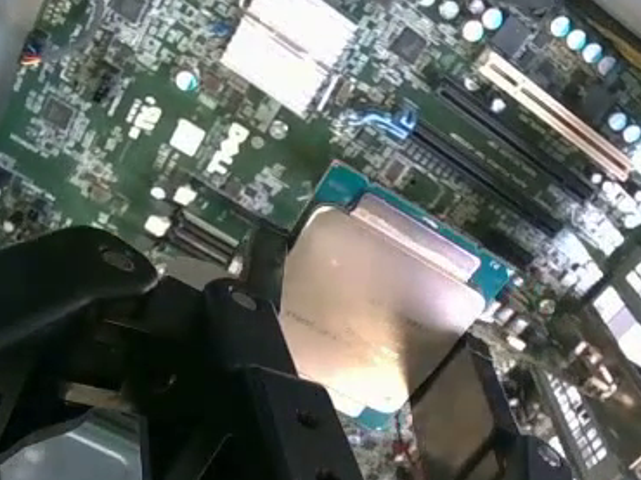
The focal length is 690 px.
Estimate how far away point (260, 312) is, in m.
0.113
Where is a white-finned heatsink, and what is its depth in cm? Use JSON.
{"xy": [286, 45], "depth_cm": 28.6}
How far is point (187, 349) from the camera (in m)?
0.105
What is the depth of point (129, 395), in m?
0.107
